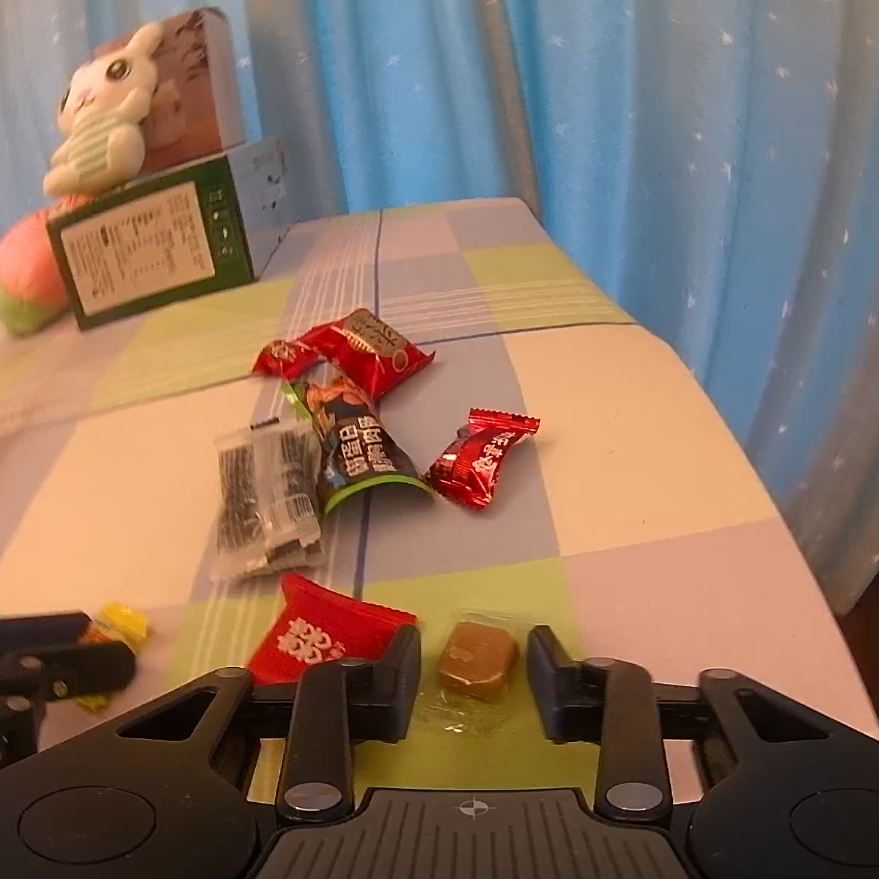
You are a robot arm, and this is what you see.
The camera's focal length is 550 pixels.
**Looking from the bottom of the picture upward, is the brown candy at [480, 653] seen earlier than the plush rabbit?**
yes

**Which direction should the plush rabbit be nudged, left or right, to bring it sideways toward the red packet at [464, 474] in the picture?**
right

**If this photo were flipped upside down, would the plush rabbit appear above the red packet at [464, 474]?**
no

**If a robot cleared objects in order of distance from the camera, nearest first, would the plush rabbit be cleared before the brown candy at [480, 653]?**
no

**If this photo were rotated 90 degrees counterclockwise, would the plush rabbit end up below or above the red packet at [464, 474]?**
below

